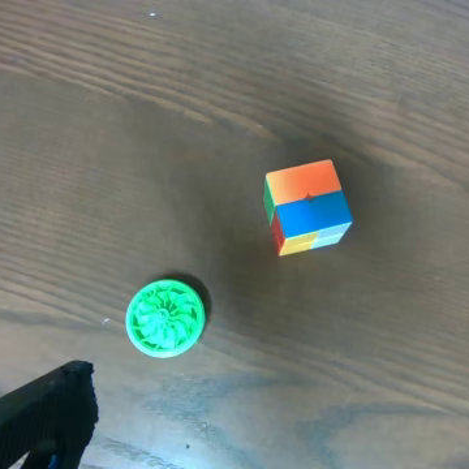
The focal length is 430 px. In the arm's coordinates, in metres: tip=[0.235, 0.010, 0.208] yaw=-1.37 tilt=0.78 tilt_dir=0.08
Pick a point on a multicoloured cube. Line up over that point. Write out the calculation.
Multicoloured cube: at (309, 215)
Going straight down, the gripper lands at: (251, 377)
Error right in the image ≈ 0.033 m
Error up in the image ≈ 0.104 m
Image right, in the arm's axes = (cos(yaw), sin(yaw)) = (cos(-1.37), sin(-1.37)) = (0.199, -0.980)
Image up, in the arm's axes = (-sin(yaw), cos(yaw)) = (0.980, 0.199)
Move = error right × image right + error up × image up = 0.033 × (0.199, -0.980) + 0.104 × (0.980, 0.199) = (0.108, -0.012) m
New position = tip + move = (0.235, 0.010) + (0.108, -0.012) = (0.343, -0.002) m
Distance to move = √(0.108² + (-0.012)²) = 0.109 m
Already lined up (within 0.02 m)? 0.109 ≥ 0.02, so no
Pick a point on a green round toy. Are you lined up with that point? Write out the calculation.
Green round toy: at (164, 313)
Going straight down, the gripper lands at: (251, 377)
Error right in the image ≈ -0.060 m
Error up in the image ≈ 0.040 m
Image right, in the arm's axes = (cos(yaw), sin(yaw)) = (cos(-1.37), sin(-1.37)) = (0.199, -0.980)
Image up, in the arm's axes = (-sin(yaw), cos(yaw)) = (0.980, 0.199)
Move = error right × image right + error up × image up = -0.060 × (0.199, -0.980) + 0.040 × (0.980, 0.199) = (0.027, 0.067) m
New position = tip + move = (0.235, 0.010) + (0.027, 0.067) = (0.262, 0.077) m
Distance to move = √(0.027² + 0.067²) = 0.072 m
Lined up (within 0.02 m)? 0.072 ≥ 0.02, so no
